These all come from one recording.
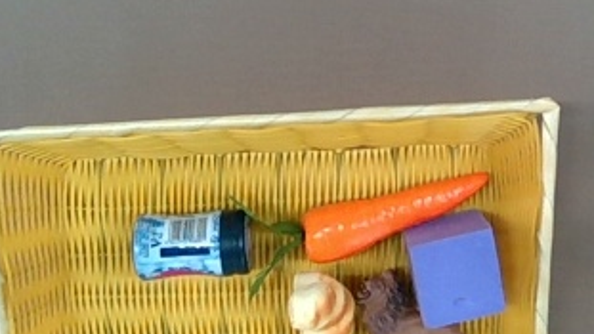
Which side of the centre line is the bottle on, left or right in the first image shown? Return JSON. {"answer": "left"}
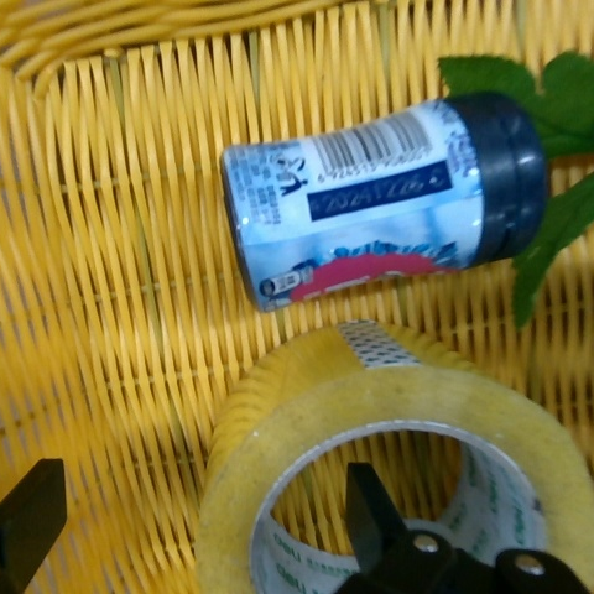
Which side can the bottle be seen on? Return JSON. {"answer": "right"}
